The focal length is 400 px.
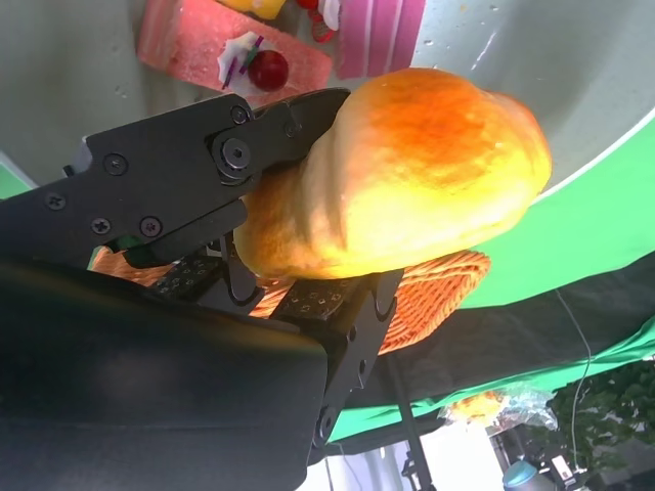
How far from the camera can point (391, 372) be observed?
0.788 meters

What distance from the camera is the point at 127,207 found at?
0.068m

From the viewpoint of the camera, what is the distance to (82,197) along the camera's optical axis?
0.208 ft

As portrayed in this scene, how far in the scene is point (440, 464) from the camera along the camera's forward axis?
155.2 cm

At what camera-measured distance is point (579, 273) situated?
22.82 inches

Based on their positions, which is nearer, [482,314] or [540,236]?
[540,236]

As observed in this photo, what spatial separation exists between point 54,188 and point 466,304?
1.871 ft

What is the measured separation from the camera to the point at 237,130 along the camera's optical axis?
0.081m

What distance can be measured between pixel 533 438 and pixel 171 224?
3.789 ft

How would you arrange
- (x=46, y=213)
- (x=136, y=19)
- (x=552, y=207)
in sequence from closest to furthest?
(x=46, y=213) < (x=136, y=19) < (x=552, y=207)

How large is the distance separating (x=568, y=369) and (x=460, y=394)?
0.828ft

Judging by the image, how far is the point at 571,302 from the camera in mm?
874

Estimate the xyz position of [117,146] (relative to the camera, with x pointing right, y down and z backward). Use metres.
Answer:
(-0.037, -0.017, -0.067)

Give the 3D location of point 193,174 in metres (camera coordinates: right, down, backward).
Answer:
(-0.027, -0.014, -0.076)

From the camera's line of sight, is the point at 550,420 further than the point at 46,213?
Yes

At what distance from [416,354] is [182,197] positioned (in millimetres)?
807

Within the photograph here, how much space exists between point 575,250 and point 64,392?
22.24 inches

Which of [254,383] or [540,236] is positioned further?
[540,236]

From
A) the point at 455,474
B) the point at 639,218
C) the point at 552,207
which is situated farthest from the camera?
the point at 455,474

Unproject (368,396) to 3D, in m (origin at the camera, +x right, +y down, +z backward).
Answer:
(0.070, 0.301, -0.787)

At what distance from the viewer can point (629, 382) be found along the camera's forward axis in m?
2.932

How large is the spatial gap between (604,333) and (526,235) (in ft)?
1.955

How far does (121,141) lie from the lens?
67mm
